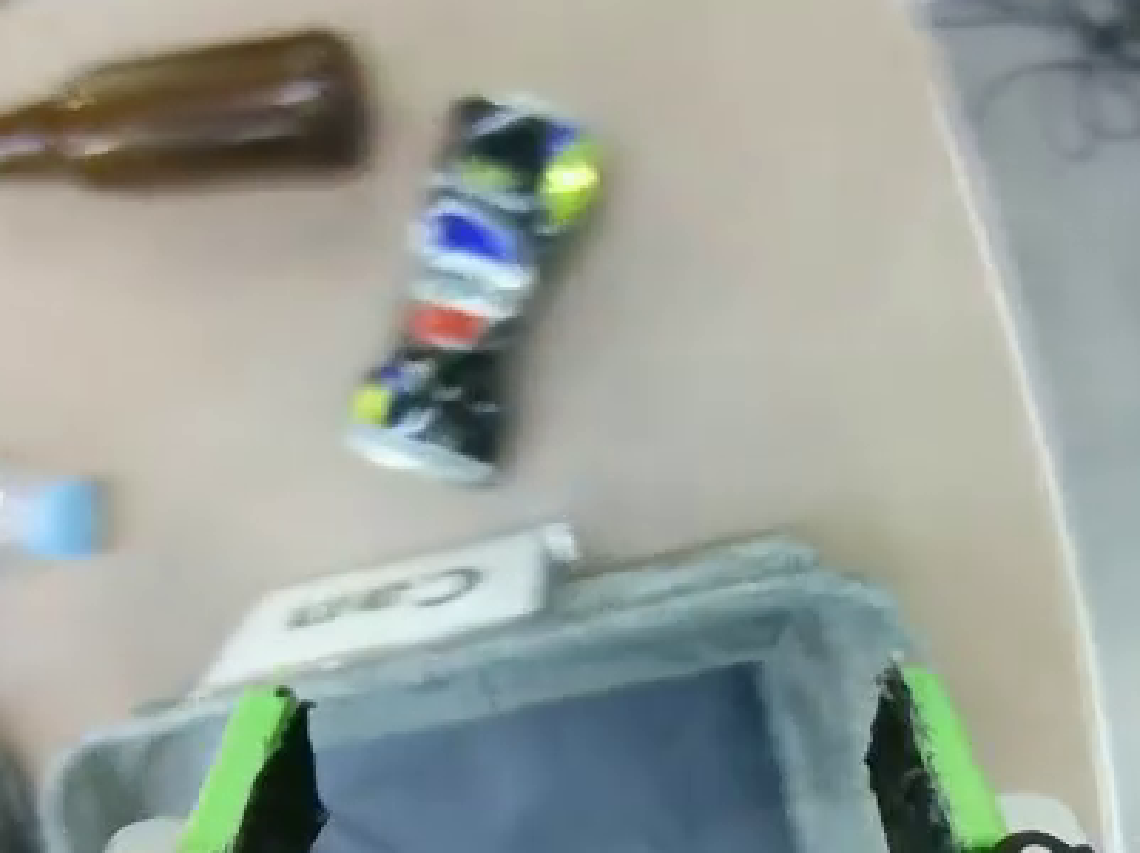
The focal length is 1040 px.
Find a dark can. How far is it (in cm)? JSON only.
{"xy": [481, 288], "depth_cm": 34.1}
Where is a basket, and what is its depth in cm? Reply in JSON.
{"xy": [845, 700], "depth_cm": 33.7}
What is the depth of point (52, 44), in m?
0.411
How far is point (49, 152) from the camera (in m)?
0.368
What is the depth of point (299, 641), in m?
0.330
